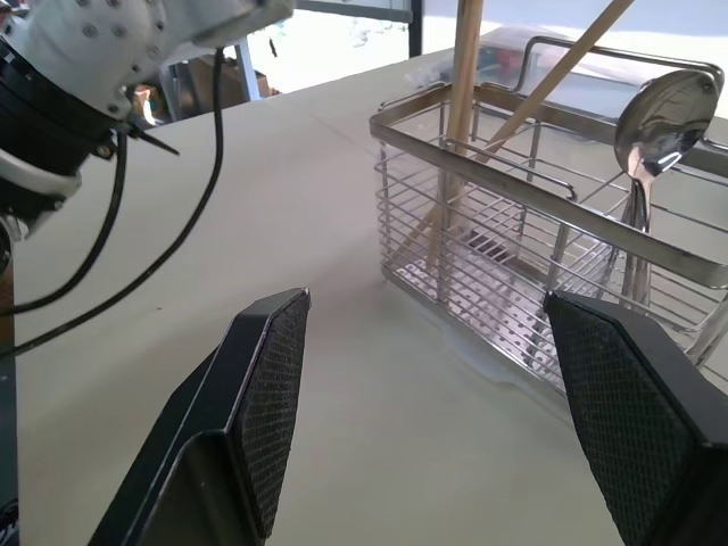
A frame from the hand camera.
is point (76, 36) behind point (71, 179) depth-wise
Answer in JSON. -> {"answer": false}
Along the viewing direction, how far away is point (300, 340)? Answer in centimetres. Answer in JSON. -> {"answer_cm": 9.6}
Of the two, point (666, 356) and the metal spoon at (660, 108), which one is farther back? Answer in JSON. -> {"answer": "metal spoon at (660, 108)"}
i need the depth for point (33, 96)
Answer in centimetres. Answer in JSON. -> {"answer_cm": 20.9}
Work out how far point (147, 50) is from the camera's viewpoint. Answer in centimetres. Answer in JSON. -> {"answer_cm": 21.7}
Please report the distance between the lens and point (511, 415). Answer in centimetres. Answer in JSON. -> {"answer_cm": 27.5}
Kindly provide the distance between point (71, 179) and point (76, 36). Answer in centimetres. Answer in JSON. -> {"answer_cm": 7.6}
